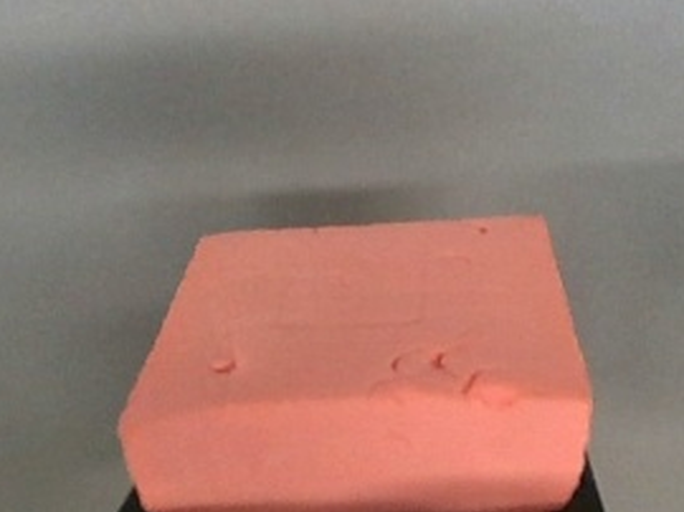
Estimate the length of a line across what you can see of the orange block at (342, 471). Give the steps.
True size ≈ 5.8 cm
Opposite edges: (133, 471), (578, 471)
Size in pixels = 578 - 133 = 445 px
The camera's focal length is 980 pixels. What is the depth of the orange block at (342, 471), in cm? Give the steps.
Depth = focal length * true size / size in pixels = 980 * 5.8 / 445 = 12.8 cm
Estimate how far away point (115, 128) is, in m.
0.266
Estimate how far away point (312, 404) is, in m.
0.125
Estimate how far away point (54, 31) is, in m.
0.262
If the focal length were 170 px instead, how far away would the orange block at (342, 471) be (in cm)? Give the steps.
Depth = focal length * true size / size in pixels = 170 * 5.8 / 445 = 2.2 cm
